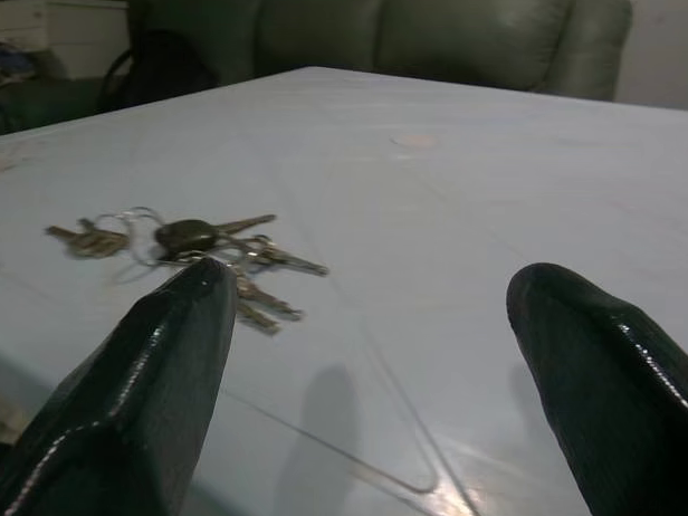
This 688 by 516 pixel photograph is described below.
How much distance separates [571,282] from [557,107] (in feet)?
2.161

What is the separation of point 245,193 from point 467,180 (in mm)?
178

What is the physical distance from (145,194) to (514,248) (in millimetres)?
254

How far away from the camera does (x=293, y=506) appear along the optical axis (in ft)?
0.445

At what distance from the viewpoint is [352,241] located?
10.65 inches

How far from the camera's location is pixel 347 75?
783 millimetres

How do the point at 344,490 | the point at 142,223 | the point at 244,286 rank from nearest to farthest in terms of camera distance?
1. the point at 344,490
2. the point at 244,286
3. the point at 142,223

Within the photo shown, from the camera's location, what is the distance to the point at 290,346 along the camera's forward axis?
0.633 feet

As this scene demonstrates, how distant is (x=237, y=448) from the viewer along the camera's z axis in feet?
0.496

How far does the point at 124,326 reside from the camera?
0.073 m

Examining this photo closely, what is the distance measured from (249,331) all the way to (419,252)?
0.111m

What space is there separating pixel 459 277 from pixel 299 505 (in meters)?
0.143

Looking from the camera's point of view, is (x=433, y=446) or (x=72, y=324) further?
(x=72, y=324)

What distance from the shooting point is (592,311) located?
7.5cm

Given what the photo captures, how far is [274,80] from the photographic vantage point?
0.752m

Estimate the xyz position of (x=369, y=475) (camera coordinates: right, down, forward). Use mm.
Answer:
(8, 69, 145)

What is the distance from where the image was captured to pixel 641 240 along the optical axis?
0.925 feet

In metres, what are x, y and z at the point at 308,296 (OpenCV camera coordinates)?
(-0.018, 0.019, 0.223)

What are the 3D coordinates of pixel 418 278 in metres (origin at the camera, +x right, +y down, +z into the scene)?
(0.039, 0.011, 0.239)

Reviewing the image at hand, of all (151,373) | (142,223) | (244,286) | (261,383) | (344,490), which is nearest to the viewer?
(151,373)

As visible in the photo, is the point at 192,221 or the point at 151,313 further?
the point at 192,221

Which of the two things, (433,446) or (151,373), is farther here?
(433,446)
